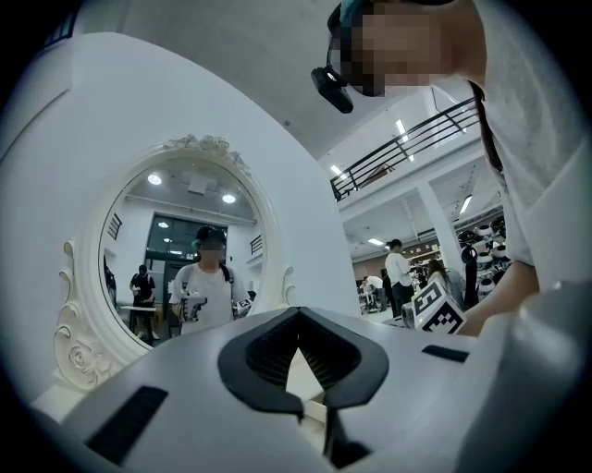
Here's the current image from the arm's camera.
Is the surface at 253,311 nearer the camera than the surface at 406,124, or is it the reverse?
the surface at 253,311

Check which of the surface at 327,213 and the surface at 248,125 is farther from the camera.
the surface at 327,213

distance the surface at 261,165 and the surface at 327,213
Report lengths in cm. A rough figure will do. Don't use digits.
fifty centimetres

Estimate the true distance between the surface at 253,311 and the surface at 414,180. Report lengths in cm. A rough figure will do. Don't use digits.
three hundred twenty centimetres

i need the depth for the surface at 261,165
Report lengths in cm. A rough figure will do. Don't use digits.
fifty-four centimetres

